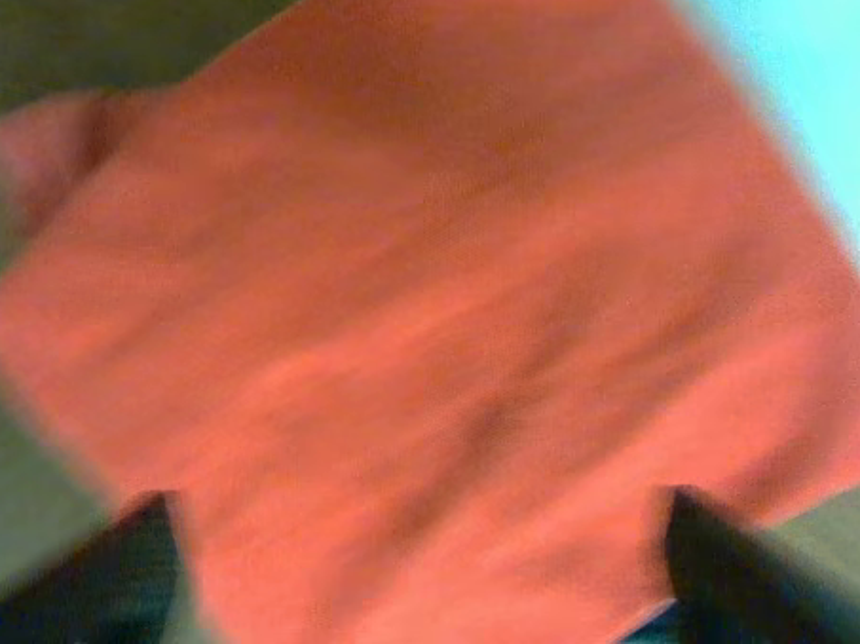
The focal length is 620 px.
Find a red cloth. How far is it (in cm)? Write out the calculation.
Position in the image: (430, 295)
Opposite edges: (112, 502), (753, 119)
Size in the image = √((753 - 112)² + (502 - 119)²) = 747 px
Physical size ≈ 21.8 cm
Distance = focal length × physical size / size in the image = 620 × 21.8 / 747 = 18.1 cm
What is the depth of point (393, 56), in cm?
16.5
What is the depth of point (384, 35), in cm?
16.5
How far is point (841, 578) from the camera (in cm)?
32.2
